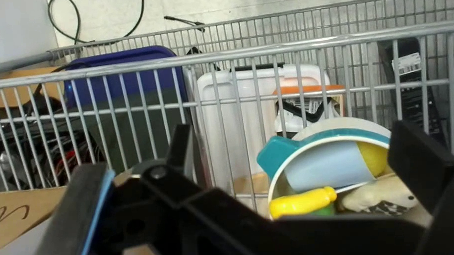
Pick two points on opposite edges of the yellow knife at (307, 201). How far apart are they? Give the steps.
Actual span ≈ 5.6 cm
Edge pixels: (269, 210), (336, 195)
Span in pixels = sqrt((336 - 269)^2 + (210 - 195)^2) = 69 px
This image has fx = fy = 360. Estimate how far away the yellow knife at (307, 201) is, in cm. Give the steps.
Depth = focal length * actual span / span in pixels = 360 * 5.6 / 69 = 29.2 cm
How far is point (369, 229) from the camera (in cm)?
9.3
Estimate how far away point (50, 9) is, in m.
1.217
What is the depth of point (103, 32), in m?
1.195
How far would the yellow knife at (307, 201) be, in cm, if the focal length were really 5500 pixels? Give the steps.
Depth = focal length * actual span / span in pixels = 5500 * 5.6 / 69 = 446.4 cm
